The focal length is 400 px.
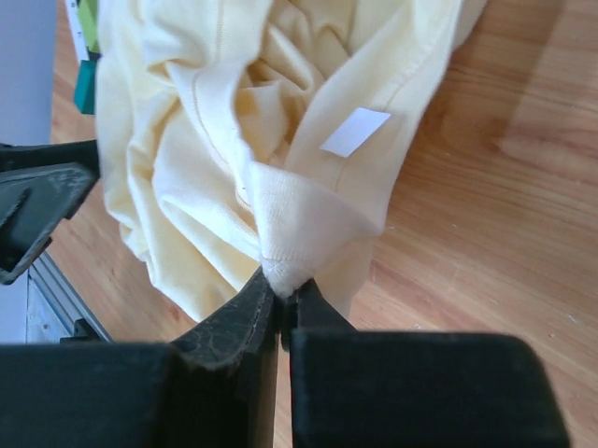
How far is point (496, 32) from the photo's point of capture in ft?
0.593

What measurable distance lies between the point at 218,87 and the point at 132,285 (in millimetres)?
324

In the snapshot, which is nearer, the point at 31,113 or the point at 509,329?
the point at 509,329

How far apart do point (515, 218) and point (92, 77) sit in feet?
1.317

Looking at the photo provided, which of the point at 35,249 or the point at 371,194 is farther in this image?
the point at 35,249

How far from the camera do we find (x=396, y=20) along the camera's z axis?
17.5 cm

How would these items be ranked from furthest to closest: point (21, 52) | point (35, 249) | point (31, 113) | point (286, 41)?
point (31, 113), point (21, 52), point (35, 249), point (286, 41)

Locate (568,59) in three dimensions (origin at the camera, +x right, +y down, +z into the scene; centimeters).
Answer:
(11.3, -6.9, 16.4)

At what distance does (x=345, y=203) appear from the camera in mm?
138

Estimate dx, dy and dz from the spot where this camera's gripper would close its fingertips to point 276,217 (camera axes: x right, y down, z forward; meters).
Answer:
(-0.003, -0.019, -0.024)

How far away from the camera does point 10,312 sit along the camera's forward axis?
0.691m

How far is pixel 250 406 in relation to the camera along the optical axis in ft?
0.197

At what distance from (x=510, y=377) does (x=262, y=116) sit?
0.169 meters

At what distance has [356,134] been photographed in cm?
16.9

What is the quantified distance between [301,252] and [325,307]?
2.6 cm

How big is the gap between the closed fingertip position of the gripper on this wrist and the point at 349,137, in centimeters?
6.3

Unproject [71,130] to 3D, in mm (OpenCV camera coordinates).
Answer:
(-288, -119, 506)

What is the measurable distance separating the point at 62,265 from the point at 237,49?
0.512m

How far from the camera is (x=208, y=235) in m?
0.183

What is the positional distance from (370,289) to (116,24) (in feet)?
0.738

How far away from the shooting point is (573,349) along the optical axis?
17.5 centimetres

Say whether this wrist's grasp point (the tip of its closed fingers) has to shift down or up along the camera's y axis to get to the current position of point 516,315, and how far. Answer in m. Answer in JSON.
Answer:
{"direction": "down", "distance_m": 0.027}

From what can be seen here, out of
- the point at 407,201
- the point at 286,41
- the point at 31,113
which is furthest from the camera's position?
the point at 31,113

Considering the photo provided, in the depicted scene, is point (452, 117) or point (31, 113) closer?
point (452, 117)

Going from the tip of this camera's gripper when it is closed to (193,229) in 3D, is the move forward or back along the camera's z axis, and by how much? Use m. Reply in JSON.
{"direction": "forward", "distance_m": 0.036}

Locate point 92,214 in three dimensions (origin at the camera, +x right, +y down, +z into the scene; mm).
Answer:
(-253, -12, 491)

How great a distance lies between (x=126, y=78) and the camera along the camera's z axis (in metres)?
0.241
